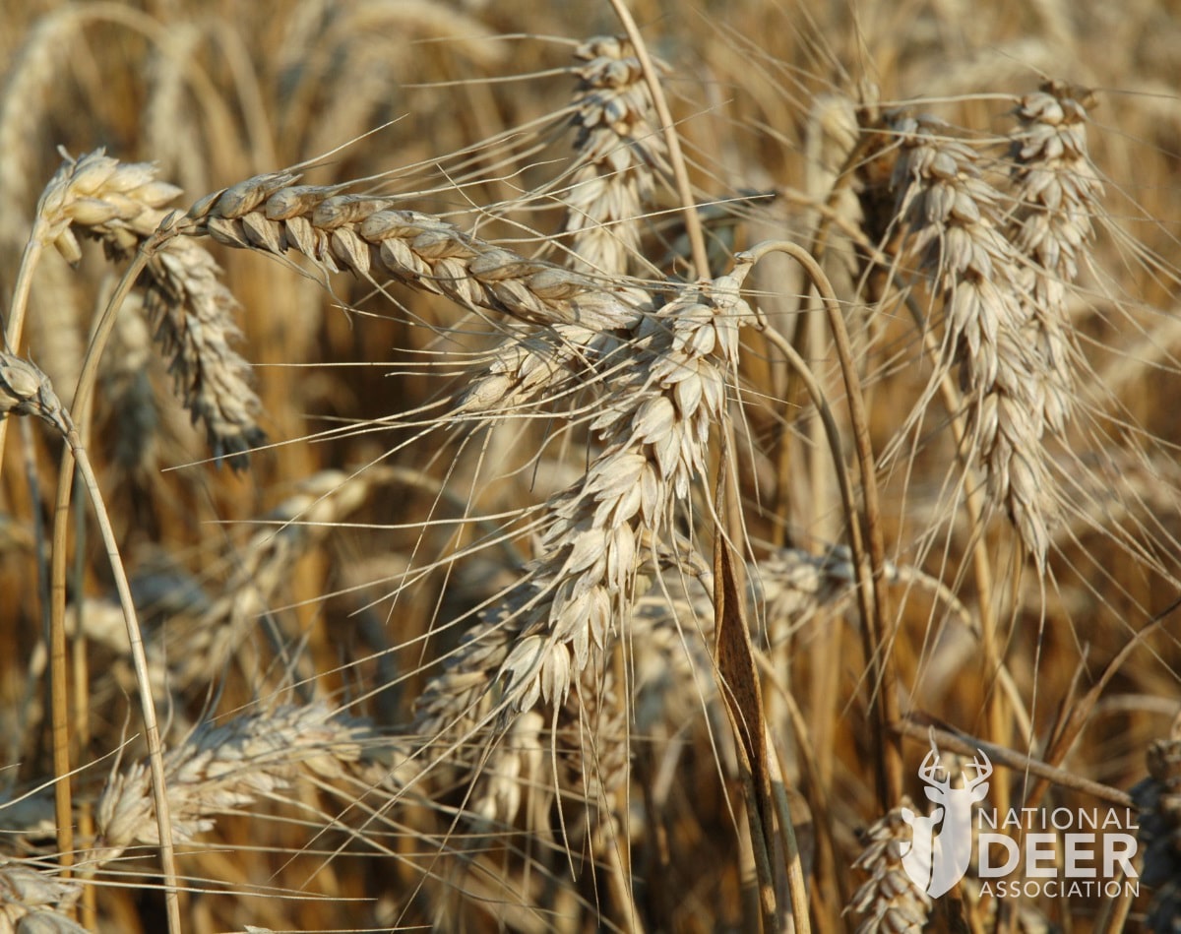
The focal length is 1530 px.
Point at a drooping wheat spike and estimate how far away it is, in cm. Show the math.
Location: (602, 518)
Endpoints: (484, 796), (744, 267)
Span in pixels = sqrt((744 - 484)^2 + (796 - 267)^2) = 589 px
Actual span ≈ 10.5 cm
Distance = focal length * actual span / span in pixels = 1530 * 10.5 / 589 = 27.3 cm
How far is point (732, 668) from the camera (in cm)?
29.4
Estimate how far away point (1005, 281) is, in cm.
32.8
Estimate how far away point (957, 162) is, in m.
0.333
